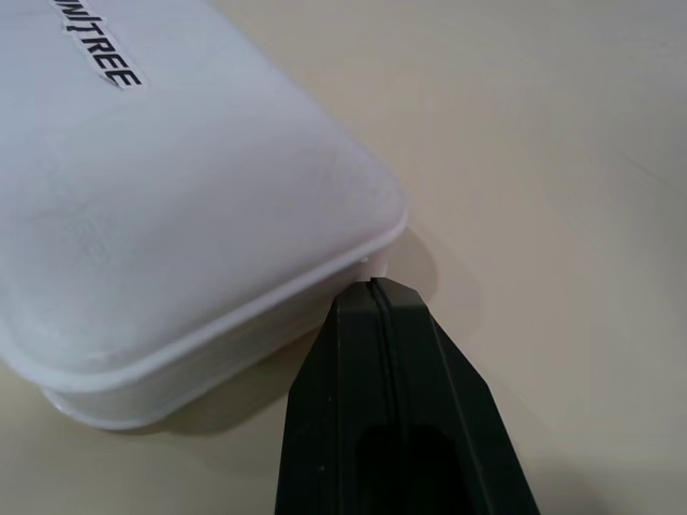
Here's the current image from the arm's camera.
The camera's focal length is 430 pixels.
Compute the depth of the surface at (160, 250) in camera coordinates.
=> 7.5 cm
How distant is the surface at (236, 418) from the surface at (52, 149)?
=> 6.7 cm
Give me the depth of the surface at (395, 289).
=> 7.3 cm
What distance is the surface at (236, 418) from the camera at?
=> 8.7 cm
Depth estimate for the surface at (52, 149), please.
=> 8.5 cm
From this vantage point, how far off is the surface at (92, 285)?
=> 7.1 cm
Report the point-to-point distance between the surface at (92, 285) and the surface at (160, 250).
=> 1.2 cm
